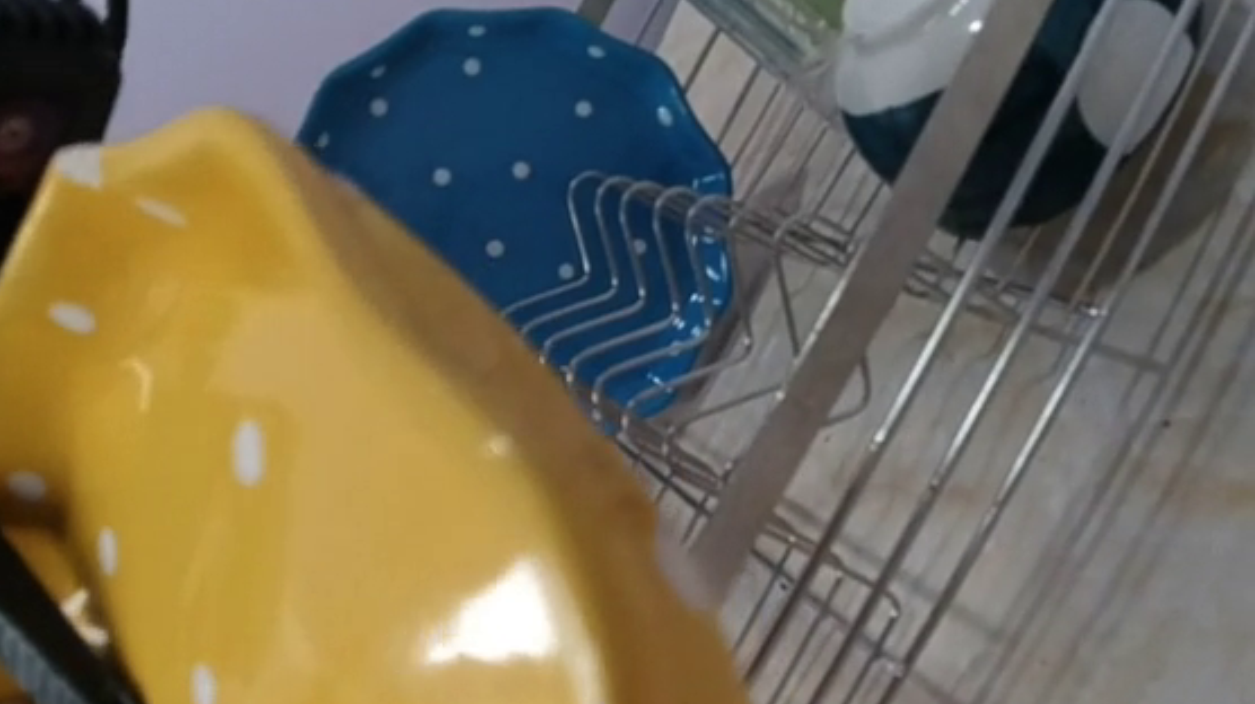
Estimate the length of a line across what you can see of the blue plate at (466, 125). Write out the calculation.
Physical span ≈ 18.3 cm
Edge pixels: (397, 31), (724, 312)
Span in the image = sqrt((724 - 397)^2 + (312 - 31)^2) = 431 px
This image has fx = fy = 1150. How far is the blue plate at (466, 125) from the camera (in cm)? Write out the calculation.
Depth = focal length * physical span / span in the image = 1150 * 18.3 / 431 = 48.8 cm
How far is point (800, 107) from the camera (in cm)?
53.0
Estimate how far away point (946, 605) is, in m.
0.317
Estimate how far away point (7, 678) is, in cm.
19.2
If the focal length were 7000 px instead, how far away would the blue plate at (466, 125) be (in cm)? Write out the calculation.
Depth = focal length * physical span / span in the image = 7000 * 18.3 / 431 = 297.2 cm
